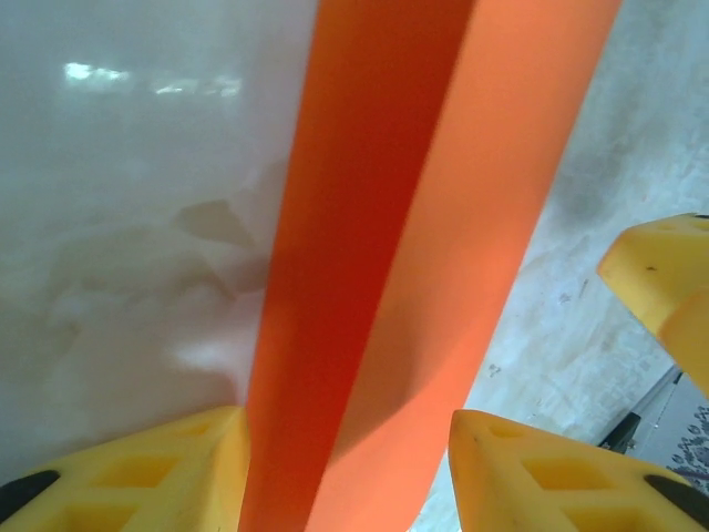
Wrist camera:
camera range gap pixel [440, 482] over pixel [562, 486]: 4.7 inches
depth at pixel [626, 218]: 8.5 inches
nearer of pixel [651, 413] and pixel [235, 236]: pixel [235, 236]
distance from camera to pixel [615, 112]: 6.4 inches
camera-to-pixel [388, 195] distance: 2.6 inches
